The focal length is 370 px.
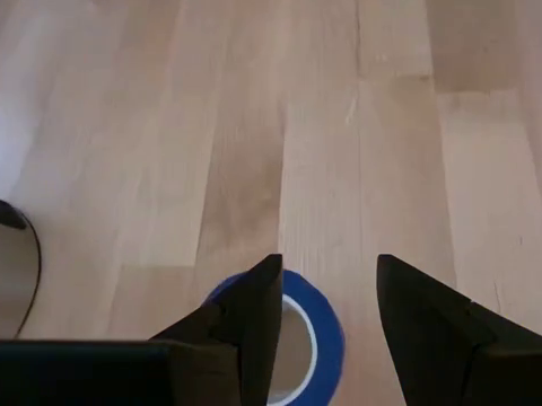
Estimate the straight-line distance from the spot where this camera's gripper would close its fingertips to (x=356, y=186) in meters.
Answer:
0.106

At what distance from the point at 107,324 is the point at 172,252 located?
0.052 metres

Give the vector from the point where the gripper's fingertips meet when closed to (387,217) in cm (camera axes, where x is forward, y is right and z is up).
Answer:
(8.6, 4.6, 1.3)

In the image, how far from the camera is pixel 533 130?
0.636 ft

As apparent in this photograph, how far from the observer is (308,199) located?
20.9cm

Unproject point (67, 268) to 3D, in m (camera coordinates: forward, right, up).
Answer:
(0.228, -0.123, -0.040)

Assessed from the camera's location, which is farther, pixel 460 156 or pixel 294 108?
pixel 294 108

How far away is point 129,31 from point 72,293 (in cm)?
20.5

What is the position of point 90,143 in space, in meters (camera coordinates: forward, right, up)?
(0.261, -0.124, 0.041)

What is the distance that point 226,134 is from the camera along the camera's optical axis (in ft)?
0.783

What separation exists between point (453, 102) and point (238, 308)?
19.9 centimetres

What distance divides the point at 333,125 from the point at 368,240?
7.6cm

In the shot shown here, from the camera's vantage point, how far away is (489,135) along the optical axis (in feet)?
0.651

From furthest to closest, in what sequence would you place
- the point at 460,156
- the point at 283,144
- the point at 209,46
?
the point at 209,46
the point at 283,144
the point at 460,156

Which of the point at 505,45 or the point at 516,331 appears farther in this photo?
the point at 505,45

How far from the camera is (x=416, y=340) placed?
0.076 metres

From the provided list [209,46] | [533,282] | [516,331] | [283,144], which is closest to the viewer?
[516,331]

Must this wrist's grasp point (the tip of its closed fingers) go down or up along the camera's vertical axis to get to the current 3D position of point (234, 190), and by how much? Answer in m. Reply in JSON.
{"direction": "up", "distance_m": 0.028}

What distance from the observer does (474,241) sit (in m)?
0.180

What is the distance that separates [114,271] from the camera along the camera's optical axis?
0.721ft

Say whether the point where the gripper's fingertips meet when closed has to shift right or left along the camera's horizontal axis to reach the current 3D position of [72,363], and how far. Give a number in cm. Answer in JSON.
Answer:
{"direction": "left", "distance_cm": 3.6}

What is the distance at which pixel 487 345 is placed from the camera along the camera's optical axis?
0.181 ft

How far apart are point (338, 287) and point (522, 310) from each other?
8.7cm

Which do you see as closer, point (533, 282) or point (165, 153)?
point (533, 282)

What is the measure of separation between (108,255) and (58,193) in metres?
0.064

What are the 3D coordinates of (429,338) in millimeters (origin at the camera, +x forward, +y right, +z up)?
(70, 31, -27)

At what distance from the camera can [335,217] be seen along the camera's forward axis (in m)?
0.201
